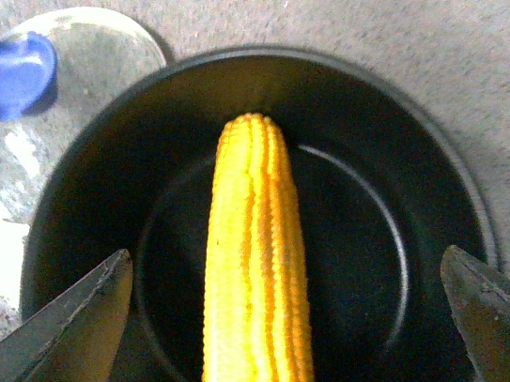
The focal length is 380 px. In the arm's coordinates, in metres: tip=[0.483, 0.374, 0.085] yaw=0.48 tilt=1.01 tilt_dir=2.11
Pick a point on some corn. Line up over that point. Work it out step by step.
Corn: at (255, 255)
Spot straight below the gripper: (284, 297)
Offset right in the picture ≈ -0.013 m
Offset up in the picture ≈ 0.017 m
Picture right, in the arm's axes = (cos(yaw), sin(yaw)) = (cos(0.48), sin(0.48)) = (0.887, 0.462)
Picture up, in the arm's axes = (-sin(yaw), cos(yaw)) = (-0.462, 0.887)
Move = offset right · picture right + offset up · picture up = -0.013 · (0.887, 0.462) + 0.017 · (-0.462, 0.887) = (-0.019, 0.009) m
Target = tip + move = (0.483, 0.374) + (-0.019, 0.009) = (0.464, 0.383) m
Distance to move = √((-0.019)² + 0.009²) = 0.021 m
Lined up before the move (within 0.02 m)? 0.021 ≥ 0.02, so no
